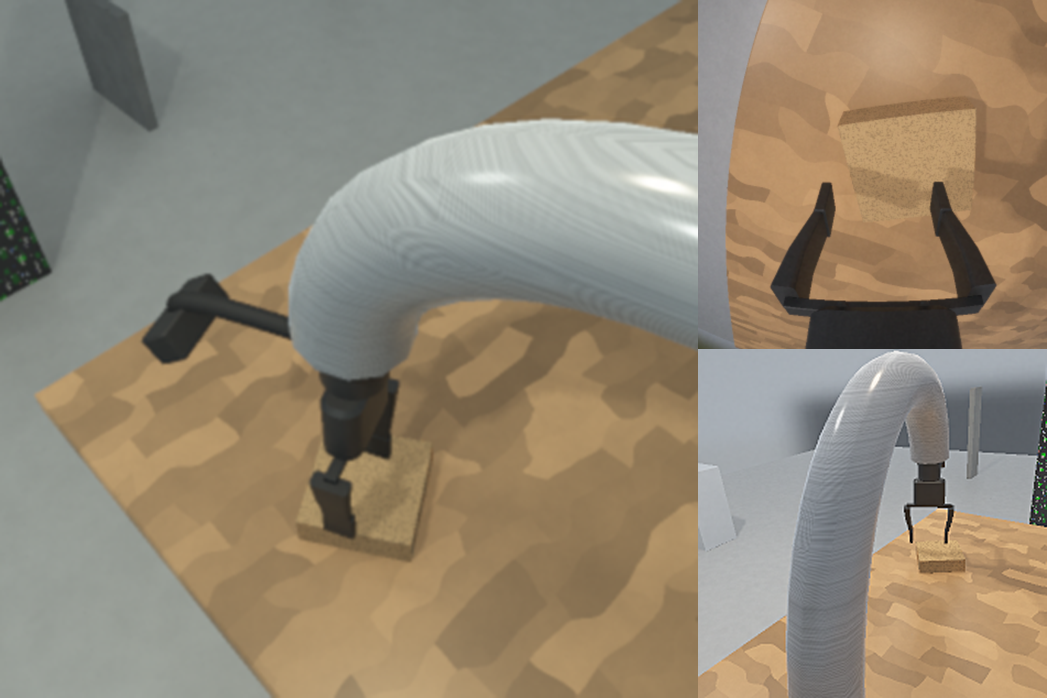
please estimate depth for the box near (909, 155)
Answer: 17.8 centimeters
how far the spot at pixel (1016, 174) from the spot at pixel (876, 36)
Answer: 17.3 centimeters
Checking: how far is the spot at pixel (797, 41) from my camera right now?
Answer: 16.2 centimeters
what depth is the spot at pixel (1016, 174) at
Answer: 21.7 centimeters
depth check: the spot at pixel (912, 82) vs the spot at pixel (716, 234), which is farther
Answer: the spot at pixel (716, 234)
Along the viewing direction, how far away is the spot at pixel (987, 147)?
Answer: 20.3 centimeters
